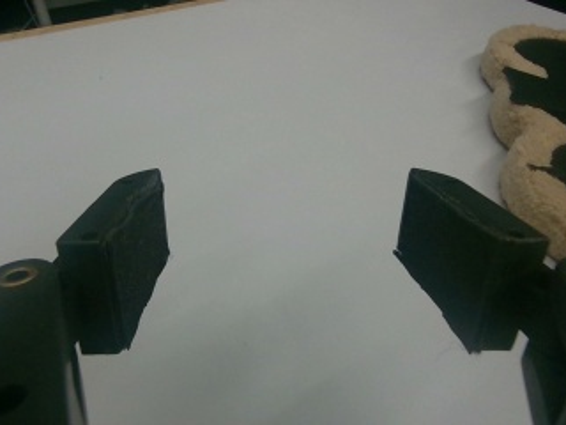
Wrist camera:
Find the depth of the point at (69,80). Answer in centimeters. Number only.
30.8
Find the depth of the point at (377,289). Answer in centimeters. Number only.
20.1
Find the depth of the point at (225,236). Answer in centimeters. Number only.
21.4
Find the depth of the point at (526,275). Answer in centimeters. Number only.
7.8
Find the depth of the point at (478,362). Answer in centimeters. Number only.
18.0
